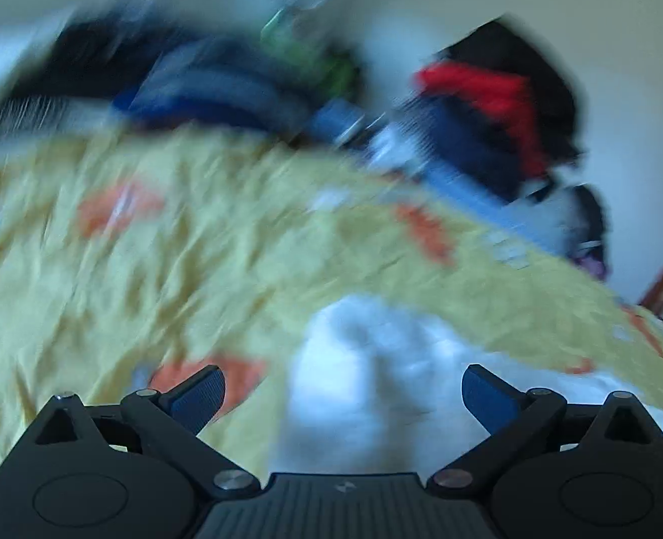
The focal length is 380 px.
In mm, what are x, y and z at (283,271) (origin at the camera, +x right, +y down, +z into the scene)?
(-41, 2, 324)

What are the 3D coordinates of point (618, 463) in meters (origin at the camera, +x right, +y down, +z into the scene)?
(0.056, 0.038, 0.050)

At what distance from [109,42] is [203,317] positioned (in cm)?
61.9

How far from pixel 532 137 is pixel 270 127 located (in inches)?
52.72

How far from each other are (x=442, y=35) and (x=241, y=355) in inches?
93.66

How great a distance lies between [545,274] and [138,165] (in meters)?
0.628

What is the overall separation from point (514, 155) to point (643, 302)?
1301mm

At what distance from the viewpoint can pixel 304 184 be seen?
0.462 meters

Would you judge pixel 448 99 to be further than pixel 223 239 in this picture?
Yes

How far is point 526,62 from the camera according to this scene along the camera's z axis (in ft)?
4.269

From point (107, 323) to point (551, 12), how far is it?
7.920 feet

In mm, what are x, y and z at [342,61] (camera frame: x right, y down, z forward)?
(59, -1277, 2069)

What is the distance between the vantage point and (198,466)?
2.48 inches

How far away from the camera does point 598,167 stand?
1635 mm

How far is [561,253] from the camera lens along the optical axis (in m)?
1.503

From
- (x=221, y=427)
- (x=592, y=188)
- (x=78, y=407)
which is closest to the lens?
(x=78, y=407)

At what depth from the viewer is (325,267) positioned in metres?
0.348

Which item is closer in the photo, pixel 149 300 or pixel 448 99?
pixel 149 300

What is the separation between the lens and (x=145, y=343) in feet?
0.701

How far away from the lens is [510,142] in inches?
53.33

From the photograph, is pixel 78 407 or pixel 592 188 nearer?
pixel 78 407

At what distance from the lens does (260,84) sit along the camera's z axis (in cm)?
49.6

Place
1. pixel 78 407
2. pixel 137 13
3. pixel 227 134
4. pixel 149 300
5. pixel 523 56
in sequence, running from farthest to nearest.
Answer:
1. pixel 523 56
2. pixel 137 13
3. pixel 227 134
4. pixel 149 300
5. pixel 78 407
